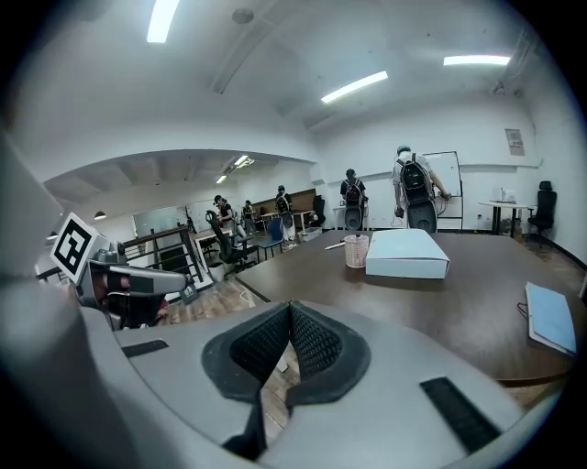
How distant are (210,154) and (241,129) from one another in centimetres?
75.0

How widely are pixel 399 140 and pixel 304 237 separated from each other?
3166mm

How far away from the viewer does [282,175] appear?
4803 millimetres

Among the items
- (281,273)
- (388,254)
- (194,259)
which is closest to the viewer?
(388,254)

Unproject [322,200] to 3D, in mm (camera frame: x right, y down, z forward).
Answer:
(890, -942, 3953)

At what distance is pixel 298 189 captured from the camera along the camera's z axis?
4455 mm

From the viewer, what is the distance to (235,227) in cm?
308.9

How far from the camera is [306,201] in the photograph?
441.1 centimetres

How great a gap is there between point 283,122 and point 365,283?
377.2 centimetres

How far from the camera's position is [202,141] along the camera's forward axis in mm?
1743

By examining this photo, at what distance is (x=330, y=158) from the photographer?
355.4 centimetres

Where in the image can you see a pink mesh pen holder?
[356,250]

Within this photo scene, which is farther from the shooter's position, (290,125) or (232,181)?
(232,181)

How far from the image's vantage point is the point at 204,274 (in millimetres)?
2118

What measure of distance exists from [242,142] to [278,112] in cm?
144.3

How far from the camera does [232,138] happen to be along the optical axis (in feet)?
6.835

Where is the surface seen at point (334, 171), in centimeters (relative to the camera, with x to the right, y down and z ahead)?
(118.0, -169.1, 359.8)

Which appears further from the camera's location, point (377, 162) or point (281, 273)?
point (377, 162)
